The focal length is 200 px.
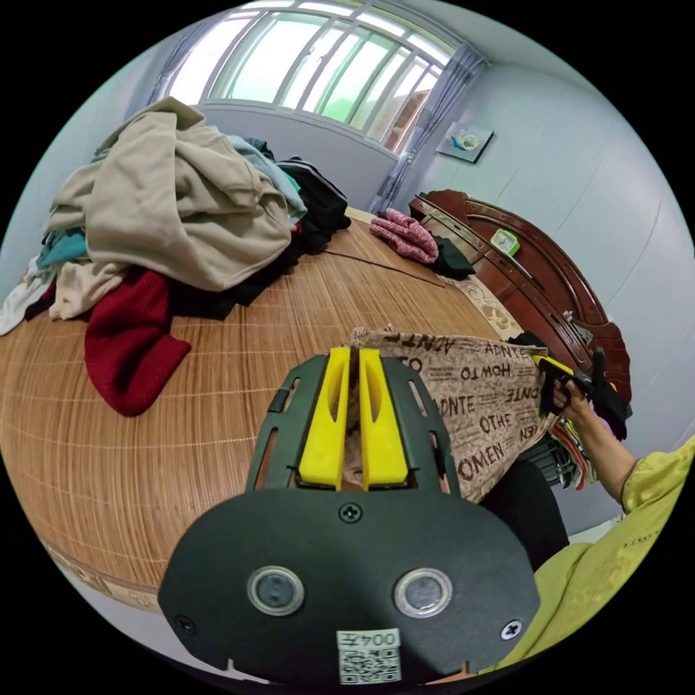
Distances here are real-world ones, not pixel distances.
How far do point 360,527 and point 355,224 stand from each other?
5.062 ft

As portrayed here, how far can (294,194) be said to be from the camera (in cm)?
45.8

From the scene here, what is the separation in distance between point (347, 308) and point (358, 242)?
2.108 feet

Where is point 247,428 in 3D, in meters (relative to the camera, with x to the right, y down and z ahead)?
(-0.171, 0.124, 0.303)

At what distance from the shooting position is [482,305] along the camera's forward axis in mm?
1288

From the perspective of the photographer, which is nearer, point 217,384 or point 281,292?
point 217,384

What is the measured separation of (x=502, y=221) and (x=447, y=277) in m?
0.934

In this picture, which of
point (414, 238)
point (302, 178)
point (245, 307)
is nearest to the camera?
point (245, 307)

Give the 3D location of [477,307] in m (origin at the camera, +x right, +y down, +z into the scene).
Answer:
(0.920, -0.339, 1.286)

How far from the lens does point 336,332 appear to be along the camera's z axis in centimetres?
53.1

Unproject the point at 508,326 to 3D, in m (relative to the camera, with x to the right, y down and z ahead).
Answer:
(1.104, -0.191, 1.163)

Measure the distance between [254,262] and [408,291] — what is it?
2.250ft

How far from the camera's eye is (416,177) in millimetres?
1972

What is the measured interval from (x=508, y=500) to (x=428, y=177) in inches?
123.58

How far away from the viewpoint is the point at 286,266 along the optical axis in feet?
1.907

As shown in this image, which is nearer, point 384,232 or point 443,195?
point 384,232

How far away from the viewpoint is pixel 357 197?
2.072 m

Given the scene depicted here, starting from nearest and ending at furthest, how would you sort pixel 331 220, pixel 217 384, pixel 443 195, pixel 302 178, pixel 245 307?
pixel 217 384, pixel 245 307, pixel 302 178, pixel 331 220, pixel 443 195

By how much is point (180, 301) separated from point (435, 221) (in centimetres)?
224.4

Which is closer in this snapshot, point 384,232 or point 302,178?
point 302,178

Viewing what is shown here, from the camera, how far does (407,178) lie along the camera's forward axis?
1962mm

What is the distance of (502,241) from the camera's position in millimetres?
1311

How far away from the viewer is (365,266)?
2.866ft
